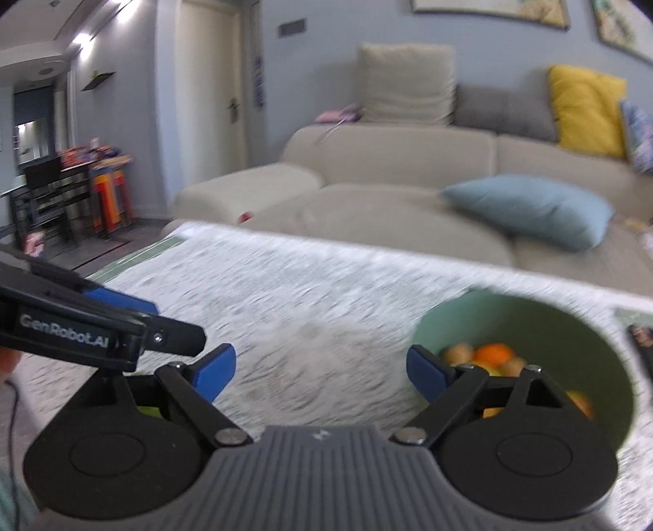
the spot at [489, 103] distance from viewpoint: 1.013 m
the spot at [508, 258] distance from viewpoint: 0.583 m
the spot at [521, 336] distance from viewpoint: 0.252 m
the spot at [147, 186] distance from viewpoint: 2.289 m
the spot at [107, 236] distance from viewpoint: 2.288 m
the spot at [185, 303] distance from viewpoint: 0.433 m
3D distance between the spot at [508, 258] and the spot at [147, 186]: 2.680 m
camera depth of the spot at [125, 146]: 2.207 m
